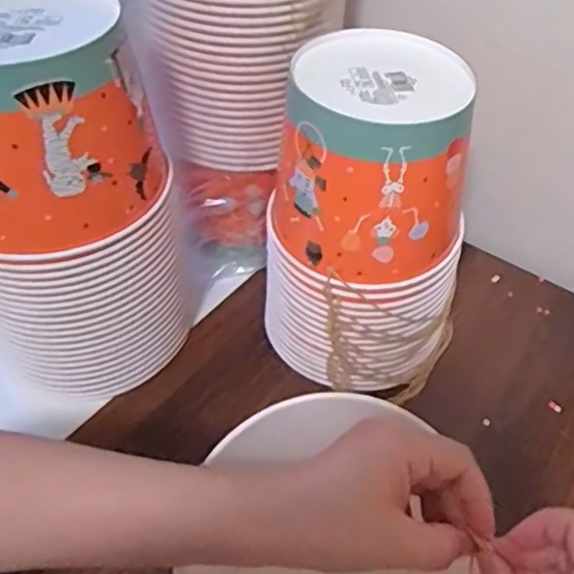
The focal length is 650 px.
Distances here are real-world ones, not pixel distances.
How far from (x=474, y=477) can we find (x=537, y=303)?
1.192 ft

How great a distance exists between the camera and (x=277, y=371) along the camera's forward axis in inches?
23.20

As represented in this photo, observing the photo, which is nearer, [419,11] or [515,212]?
[419,11]

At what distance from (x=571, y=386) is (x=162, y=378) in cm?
36.0

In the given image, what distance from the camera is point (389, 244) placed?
45.5cm

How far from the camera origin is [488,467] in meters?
0.527

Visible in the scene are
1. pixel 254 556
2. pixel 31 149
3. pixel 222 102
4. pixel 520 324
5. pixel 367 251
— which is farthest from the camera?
pixel 520 324

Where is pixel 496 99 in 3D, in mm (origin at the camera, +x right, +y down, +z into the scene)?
(207, -184, 604)

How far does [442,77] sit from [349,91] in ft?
0.225

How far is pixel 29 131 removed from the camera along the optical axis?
0.392 metres

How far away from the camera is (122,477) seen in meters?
0.317

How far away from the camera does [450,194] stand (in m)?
0.447

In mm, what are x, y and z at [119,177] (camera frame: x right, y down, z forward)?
(-109, -74, 442)

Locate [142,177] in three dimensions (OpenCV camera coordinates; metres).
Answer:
(-0.098, -0.078, 0.460)

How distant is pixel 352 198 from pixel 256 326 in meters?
0.216

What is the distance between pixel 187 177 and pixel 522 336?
0.347m

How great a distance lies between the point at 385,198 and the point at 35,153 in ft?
0.713

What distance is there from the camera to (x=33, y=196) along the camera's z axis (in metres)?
0.421

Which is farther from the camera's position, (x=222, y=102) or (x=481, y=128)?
(x=481, y=128)

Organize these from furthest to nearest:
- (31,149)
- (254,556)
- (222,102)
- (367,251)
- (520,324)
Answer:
1. (520,324)
2. (222,102)
3. (367,251)
4. (31,149)
5. (254,556)

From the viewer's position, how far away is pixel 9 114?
15.04 inches

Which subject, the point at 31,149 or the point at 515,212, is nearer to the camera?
the point at 31,149

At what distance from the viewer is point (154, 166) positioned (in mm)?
473
